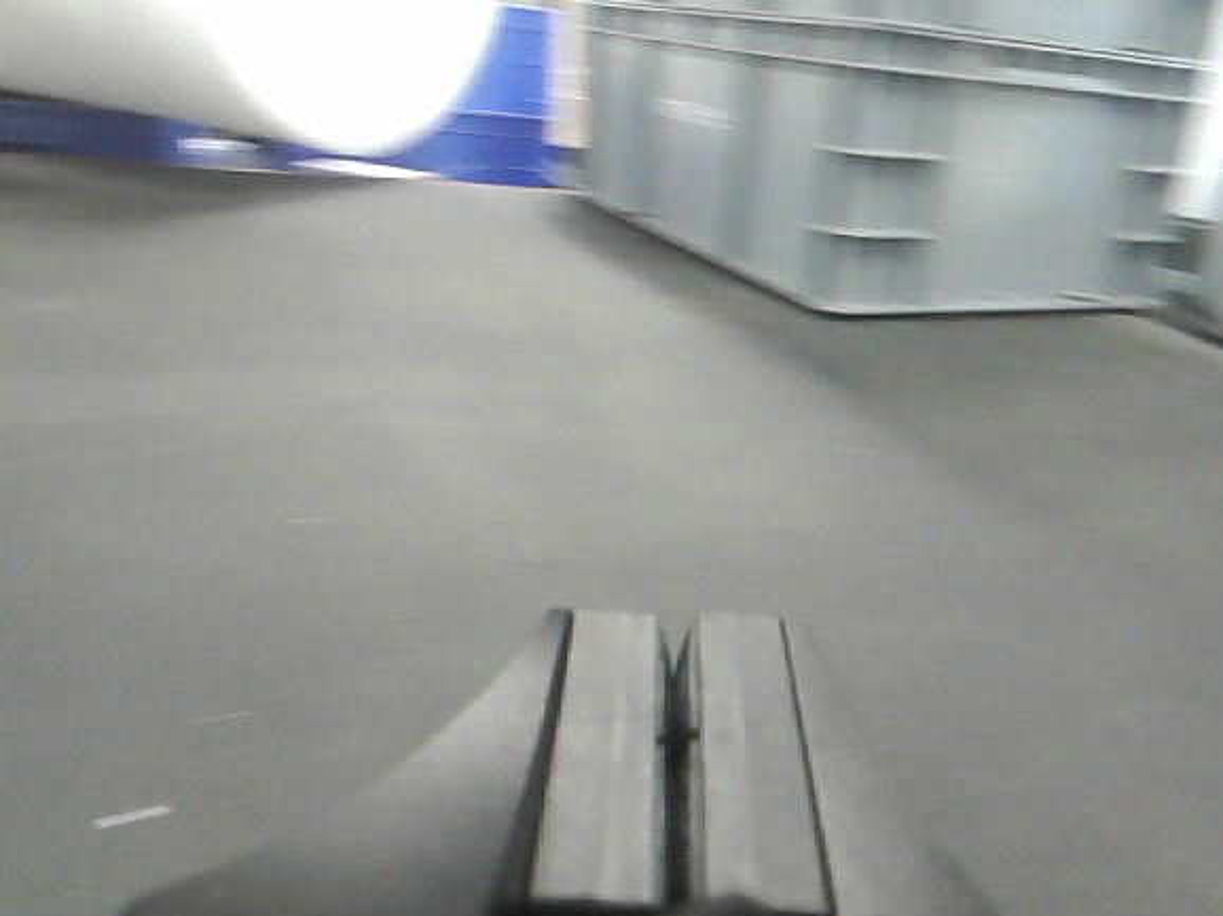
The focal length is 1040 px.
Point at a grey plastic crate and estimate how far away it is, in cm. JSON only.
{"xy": [872, 170], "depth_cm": 80.7}
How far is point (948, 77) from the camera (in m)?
0.799
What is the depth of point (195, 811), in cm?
28.0
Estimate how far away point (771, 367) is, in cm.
71.1
